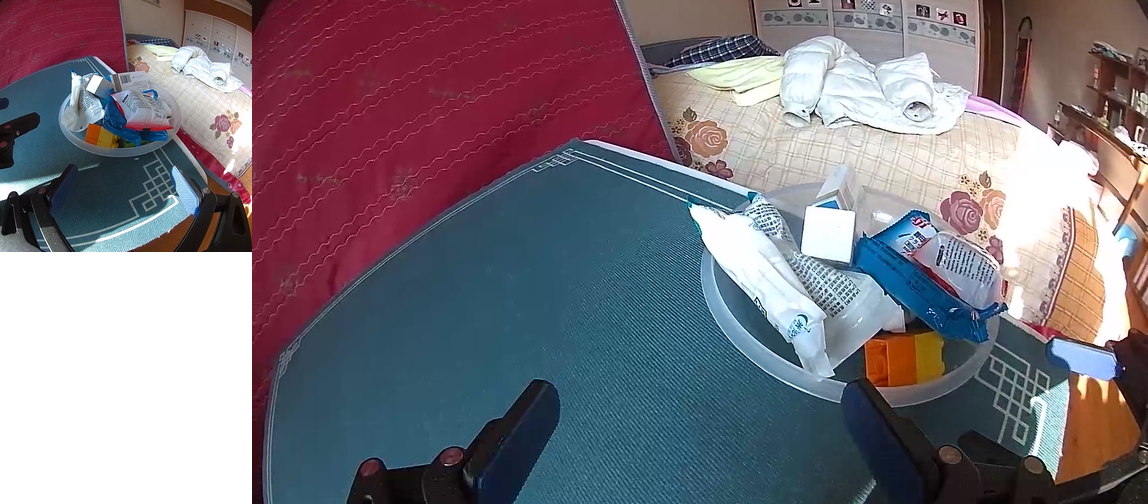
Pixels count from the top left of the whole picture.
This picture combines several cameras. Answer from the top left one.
Q1. Could you estimate how far the blue snack bag seen at (115, 120) is from the camera, in inches? Answer in JSON.
A1. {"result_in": 5.4}

Q2. What's the depth to the teal mat seen at (115, 186), in inches? Answer in JSON.
A2. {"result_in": 5.8}

Q3. Where along the depth axis is the translucent round bowl seen at (174, 108), counting from the camera, in inches? Answer in JSON.
A3. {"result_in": 8.7}

